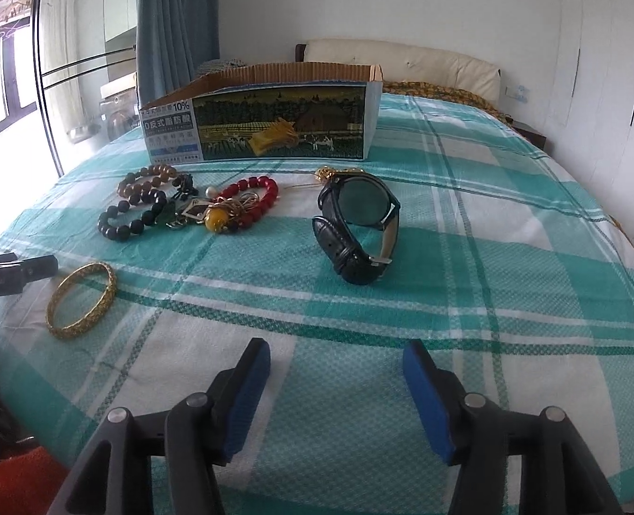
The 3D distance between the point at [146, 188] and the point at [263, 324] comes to 23 centimetres.
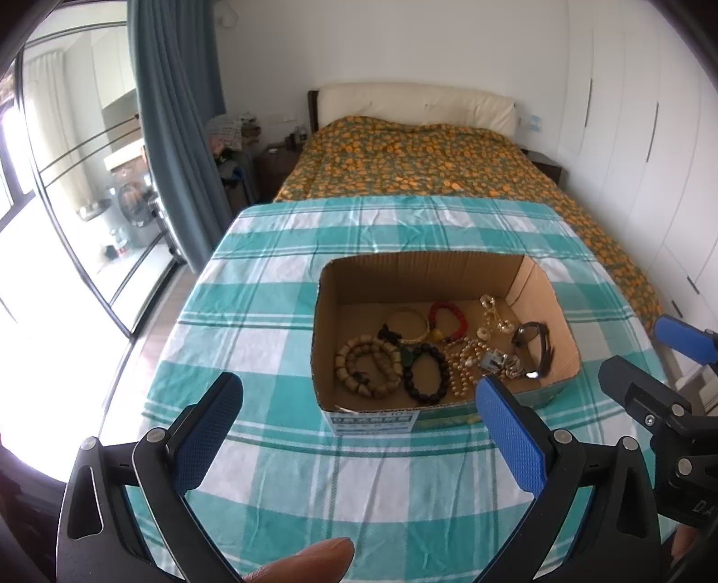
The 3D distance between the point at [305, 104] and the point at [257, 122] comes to 47 centimetres.
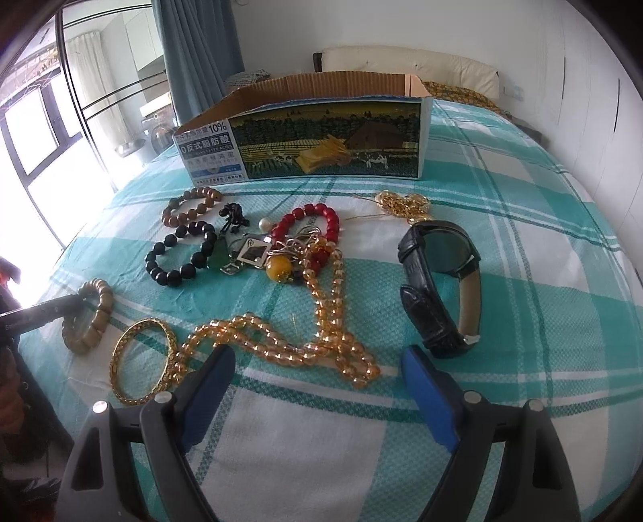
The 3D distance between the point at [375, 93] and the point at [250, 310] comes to 36 centimetres.
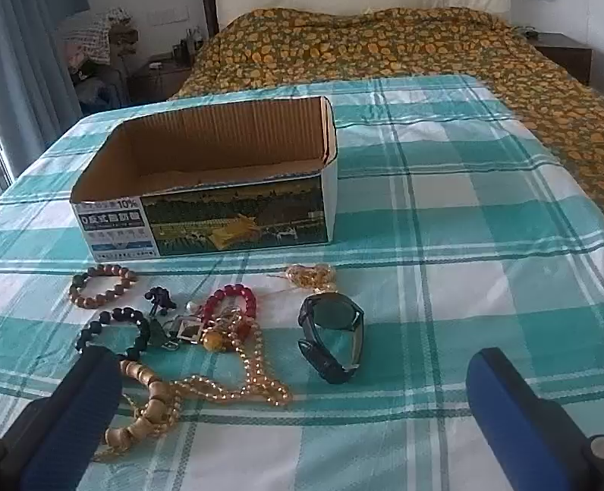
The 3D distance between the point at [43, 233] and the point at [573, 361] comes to 62 centimetres.
